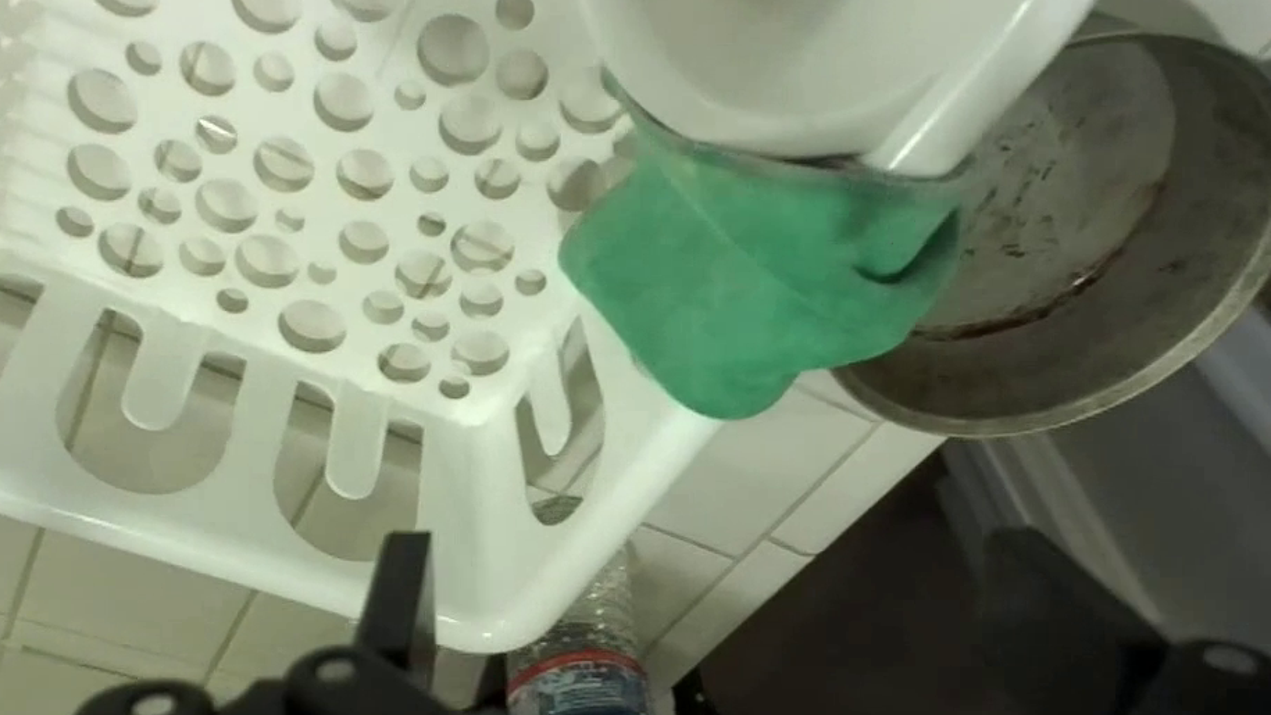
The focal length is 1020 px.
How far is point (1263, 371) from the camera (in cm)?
123.4
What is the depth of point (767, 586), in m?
0.568
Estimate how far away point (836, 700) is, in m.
2.047
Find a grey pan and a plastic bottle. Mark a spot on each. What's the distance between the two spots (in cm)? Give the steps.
Grey pan: at (1084, 238), depth ≈ 40.2 cm
Plastic bottle: at (584, 699), depth ≈ 41.8 cm
Gap across the image ≈ 27.0 cm
Depth gap = 41.8 - 40.2 = 1.6 cm
Straight-line distance = sqrt(gap across the image^2 + depth gap^2) = sqrt(27.0^2 + 1.6^2) = 27.0 cm
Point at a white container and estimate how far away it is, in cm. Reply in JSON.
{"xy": [820, 45], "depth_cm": 27.8}
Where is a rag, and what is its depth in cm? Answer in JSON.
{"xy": [738, 281], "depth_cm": 28.1}
